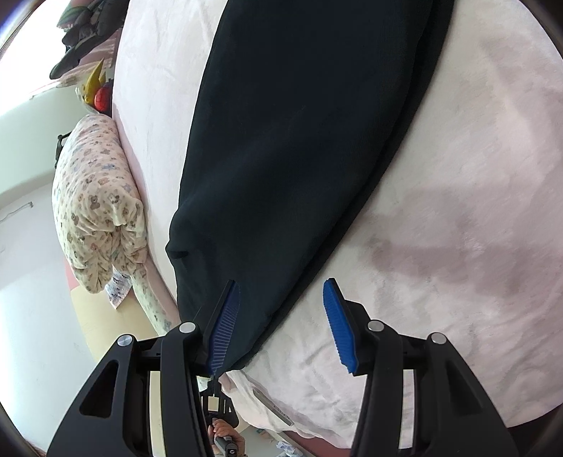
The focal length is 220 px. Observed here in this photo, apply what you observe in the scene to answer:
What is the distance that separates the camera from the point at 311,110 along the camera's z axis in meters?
0.118

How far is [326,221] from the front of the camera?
0.465 ft

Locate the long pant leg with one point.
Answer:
[300, 139]

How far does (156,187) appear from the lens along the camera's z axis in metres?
0.427

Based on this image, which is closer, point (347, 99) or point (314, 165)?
point (347, 99)

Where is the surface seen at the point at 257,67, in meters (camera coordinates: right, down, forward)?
(-0.018, -0.121, 0.132)

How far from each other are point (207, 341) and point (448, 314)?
0.443 feet

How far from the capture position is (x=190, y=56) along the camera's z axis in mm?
193

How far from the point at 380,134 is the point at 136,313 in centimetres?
129.6

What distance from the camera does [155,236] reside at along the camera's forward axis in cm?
58.3

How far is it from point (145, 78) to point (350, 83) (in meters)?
0.455

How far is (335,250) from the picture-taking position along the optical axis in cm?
15.1

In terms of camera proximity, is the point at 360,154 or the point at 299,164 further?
the point at 299,164

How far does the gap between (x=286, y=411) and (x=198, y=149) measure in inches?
21.25

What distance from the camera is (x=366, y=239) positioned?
0.428ft

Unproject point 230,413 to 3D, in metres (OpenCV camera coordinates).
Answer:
(-0.127, 0.464, 0.392)

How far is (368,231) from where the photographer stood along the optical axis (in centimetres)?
12.8

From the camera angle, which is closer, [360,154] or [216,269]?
[360,154]
